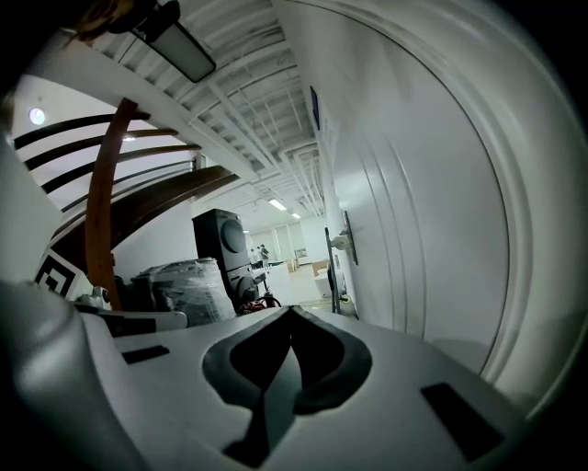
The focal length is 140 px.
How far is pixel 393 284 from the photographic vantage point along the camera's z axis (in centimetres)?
32.9

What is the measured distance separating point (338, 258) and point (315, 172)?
229.5cm

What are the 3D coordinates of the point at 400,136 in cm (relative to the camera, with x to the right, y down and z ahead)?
(18.1, -16.9, 16.6)

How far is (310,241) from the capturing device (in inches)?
257.21

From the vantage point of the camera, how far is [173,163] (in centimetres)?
211.5

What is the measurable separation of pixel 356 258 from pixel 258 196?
3.143m

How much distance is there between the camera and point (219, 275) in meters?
1.257

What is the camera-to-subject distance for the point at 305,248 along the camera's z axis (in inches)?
259.67

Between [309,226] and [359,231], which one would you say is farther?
[309,226]

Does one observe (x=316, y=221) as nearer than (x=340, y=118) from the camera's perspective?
No

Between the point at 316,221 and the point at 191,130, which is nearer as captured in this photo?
the point at 191,130

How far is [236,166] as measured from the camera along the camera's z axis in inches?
73.31

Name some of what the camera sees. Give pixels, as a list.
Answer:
- lock plate [346, 239]

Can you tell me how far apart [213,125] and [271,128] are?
0.717m

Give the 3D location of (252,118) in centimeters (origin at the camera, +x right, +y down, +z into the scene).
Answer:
(-46.3, -141.1, 130.5)

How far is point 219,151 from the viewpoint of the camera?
1.447 m

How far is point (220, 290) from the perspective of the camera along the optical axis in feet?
3.935

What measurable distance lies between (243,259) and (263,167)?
5.008ft
